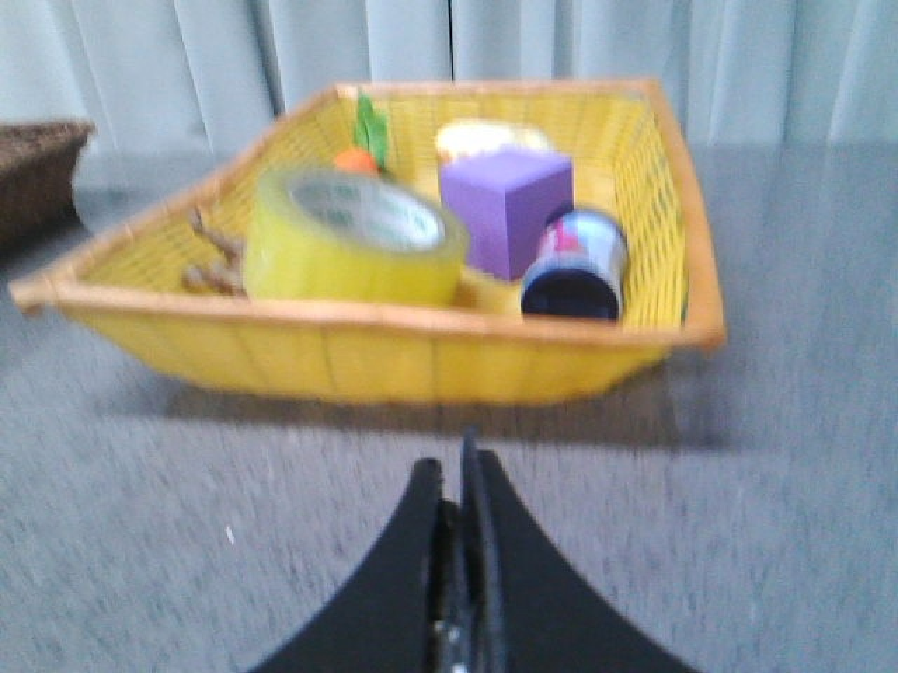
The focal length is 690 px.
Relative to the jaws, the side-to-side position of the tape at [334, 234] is 5 cm to the left.
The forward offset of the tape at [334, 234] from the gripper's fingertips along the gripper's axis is 21 cm.
